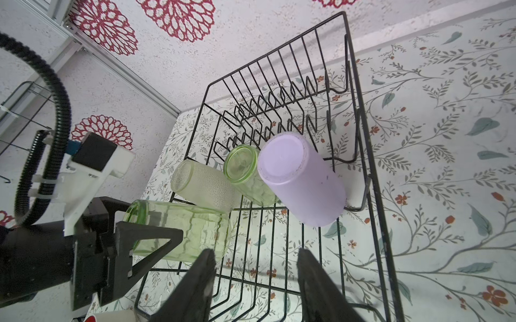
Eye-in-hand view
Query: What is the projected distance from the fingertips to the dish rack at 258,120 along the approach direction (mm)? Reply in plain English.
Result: Depth-wise, along the approach, the dish rack at 258,120 lies in front of the fingers by 388 millimetres.
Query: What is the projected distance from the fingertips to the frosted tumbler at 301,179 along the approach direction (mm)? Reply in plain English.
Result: Depth-wise, along the approach, the frosted tumbler at 301,179 lies in front of the fingers by 86 millimetres.
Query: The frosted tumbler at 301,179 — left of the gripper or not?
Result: no
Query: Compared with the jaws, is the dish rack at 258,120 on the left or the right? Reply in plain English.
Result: To reach the dish rack at 258,120, the hand has to go right.
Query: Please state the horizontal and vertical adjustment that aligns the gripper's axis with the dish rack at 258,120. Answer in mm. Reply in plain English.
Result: To center the dish rack at 258,120 on the tool axis, the gripper moves 12 millimetres to the right and 42 millimetres down.
